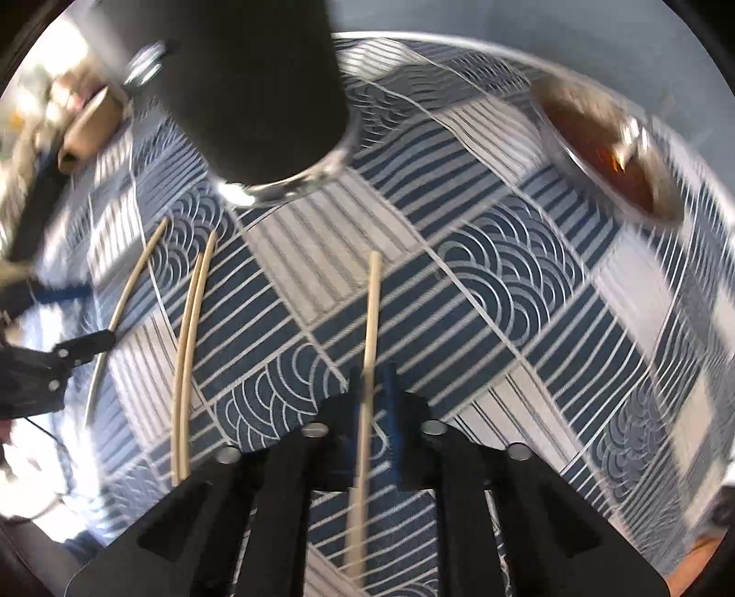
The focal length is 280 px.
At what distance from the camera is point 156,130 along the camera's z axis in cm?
20.7

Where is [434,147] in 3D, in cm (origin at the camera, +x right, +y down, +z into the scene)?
(4.5, -10.3, 16.1)

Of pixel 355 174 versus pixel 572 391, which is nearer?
pixel 572 391

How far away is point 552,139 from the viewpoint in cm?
14.2

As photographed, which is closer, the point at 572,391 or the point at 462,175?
the point at 572,391

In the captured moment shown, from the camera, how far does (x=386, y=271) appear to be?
0.143 metres

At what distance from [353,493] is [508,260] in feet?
0.477

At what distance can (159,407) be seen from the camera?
0.134 meters

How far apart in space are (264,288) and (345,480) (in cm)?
10.8

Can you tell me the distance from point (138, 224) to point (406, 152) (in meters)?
0.217

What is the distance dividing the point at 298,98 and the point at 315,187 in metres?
0.058

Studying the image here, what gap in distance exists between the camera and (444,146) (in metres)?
0.161

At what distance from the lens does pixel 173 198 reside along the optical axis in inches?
6.78

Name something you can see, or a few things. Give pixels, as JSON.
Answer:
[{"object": "black holder", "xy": [257, 87]}]

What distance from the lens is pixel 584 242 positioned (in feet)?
0.452

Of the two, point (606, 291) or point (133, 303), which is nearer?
point (606, 291)

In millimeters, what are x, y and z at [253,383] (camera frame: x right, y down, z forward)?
(-58, 41, 134)

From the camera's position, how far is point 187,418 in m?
0.131
